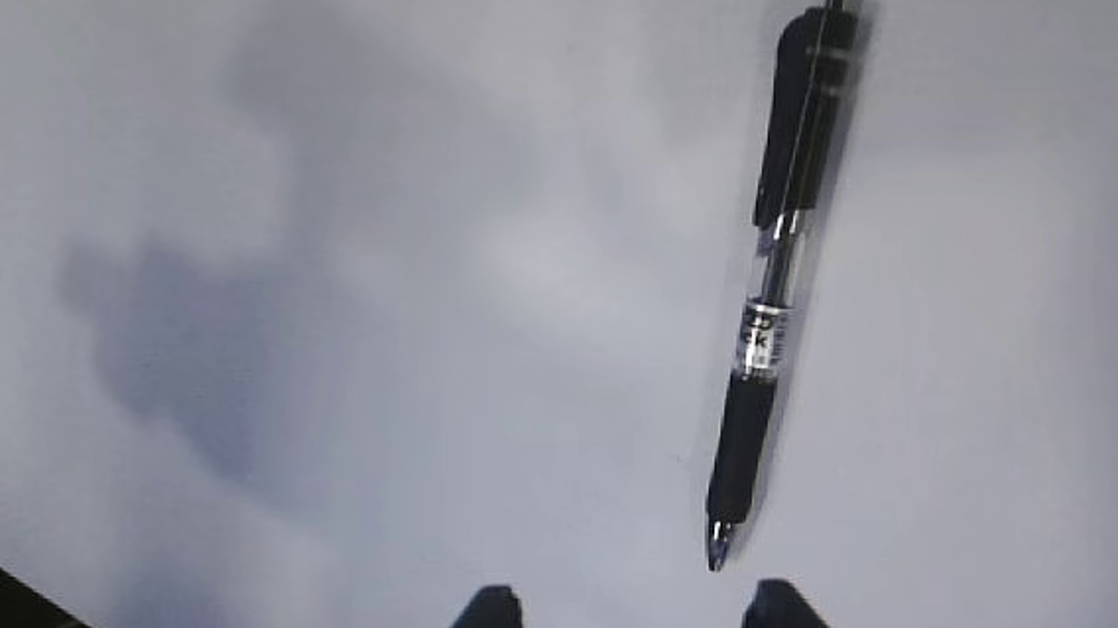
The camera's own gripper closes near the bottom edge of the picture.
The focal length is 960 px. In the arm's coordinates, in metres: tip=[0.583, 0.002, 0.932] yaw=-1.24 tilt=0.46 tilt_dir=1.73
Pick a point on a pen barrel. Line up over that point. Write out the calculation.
Pen barrel: at (750, 396)
Spot straight below the gripper: (851, 344)
Offset right in the image ≈ -0.021 m
Offset up in the image ≈ -0.013 m
Image right, in the arm's axes = (cos(yaw), sin(yaw)) = (cos(-1.24), sin(-1.24)) = (0.325, -0.946)
Image up, in the arm's axes = (-sin(yaw), cos(yaw)) = (0.946, 0.325)
Move = offset right × image right + offset up × image up = -0.021 × (0.325, -0.946) + (-0.013) × (0.946, 0.325) = (-0.019, 0.016) m
Target = tip + move = (0.583, 0.002) + (-0.019, 0.016) = (0.564, 0.018) m
Length of the move = √((-0.019)² + 0.016²) = 0.025 m
Lined up before moving (within 0.02 m)? 0.025 ≥ 0.02, so no
